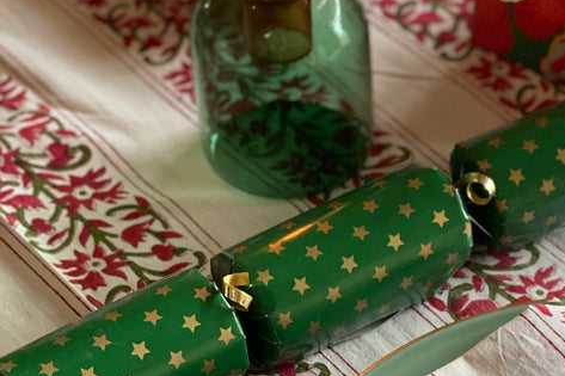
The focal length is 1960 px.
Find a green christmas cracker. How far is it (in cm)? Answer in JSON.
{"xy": [345, 263], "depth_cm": 82.3}
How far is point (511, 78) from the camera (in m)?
0.987
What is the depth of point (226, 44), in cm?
89.4
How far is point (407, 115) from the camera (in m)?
0.963
